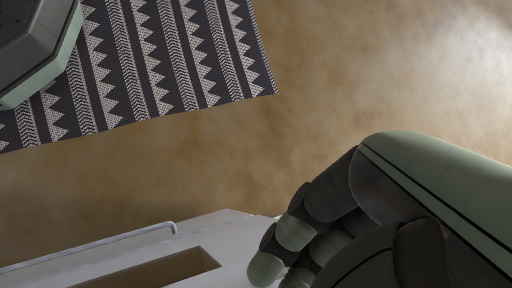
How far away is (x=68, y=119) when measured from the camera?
3.373 ft

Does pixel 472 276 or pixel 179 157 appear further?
pixel 179 157

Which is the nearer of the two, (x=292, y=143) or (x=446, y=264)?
(x=446, y=264)

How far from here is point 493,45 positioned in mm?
1570

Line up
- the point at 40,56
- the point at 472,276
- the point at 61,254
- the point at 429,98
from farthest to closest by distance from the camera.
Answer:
the point at 429,98
the point at 40,56
the point at 61,254
the point at 472,276

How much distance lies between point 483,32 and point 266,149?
109.8 centimetres

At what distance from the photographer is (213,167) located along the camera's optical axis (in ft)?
3.756

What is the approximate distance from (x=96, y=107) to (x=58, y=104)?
9.7 cm

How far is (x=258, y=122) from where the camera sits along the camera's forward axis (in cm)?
120.6

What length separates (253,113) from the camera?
3.950 feet

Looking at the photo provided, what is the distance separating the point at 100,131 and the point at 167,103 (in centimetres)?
20.5

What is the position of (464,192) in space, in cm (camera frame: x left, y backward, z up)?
(-4.7, -8.4, -1.1)

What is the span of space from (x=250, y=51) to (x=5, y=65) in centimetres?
68.1

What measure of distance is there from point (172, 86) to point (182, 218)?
1.303 ft

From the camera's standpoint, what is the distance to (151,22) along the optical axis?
112.8cm

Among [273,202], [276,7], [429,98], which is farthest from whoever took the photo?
[429,98]

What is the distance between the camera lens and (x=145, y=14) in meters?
1.125

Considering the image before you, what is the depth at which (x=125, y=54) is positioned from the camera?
1094 millimetres

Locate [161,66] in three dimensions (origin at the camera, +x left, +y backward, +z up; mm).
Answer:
(285, -1124, 234)

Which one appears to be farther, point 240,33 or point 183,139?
point 240,33

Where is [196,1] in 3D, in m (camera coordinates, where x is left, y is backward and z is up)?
(0.189, -1.180, 0.452)

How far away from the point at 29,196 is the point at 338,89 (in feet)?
3.295

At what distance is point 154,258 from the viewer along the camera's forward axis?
0.628 m
